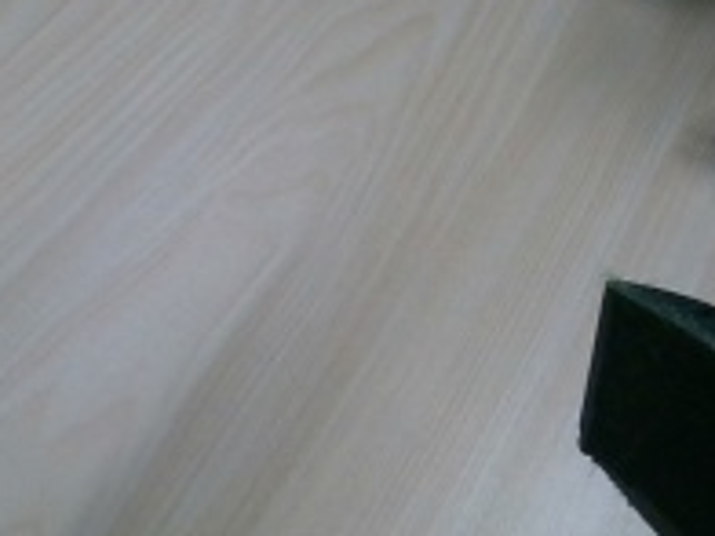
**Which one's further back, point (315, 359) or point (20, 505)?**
point (315, 359)

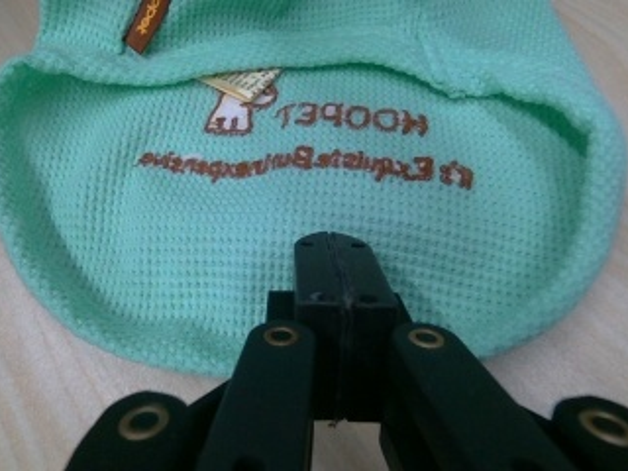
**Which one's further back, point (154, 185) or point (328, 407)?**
point (154, 185)

